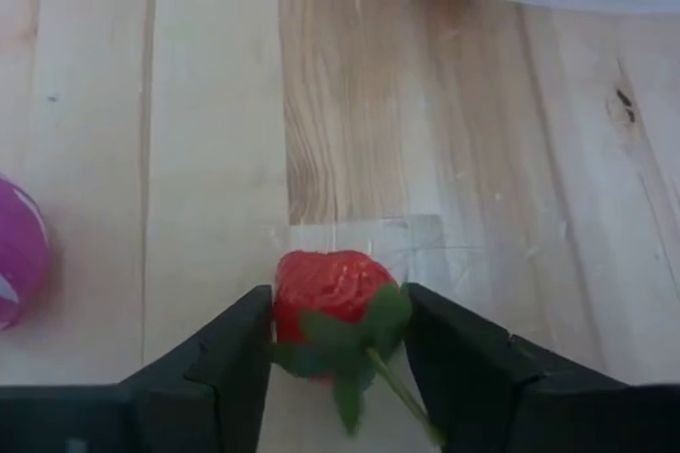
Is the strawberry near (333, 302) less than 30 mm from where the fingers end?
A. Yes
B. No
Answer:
A
